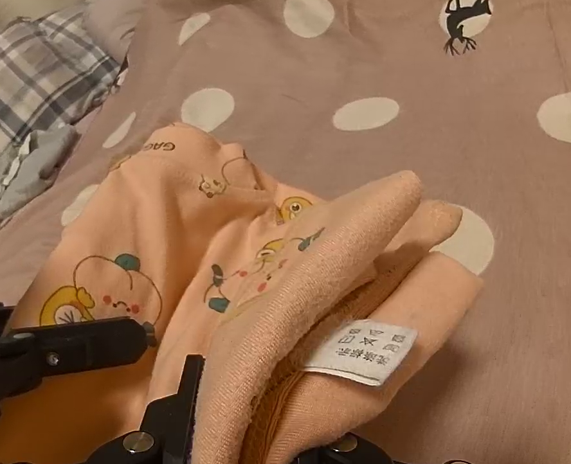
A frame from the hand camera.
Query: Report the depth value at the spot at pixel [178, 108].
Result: 46.1 cm
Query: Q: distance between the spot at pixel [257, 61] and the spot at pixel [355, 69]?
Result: 12.2 cm
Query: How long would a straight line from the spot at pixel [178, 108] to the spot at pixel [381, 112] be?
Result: 24.7 cm
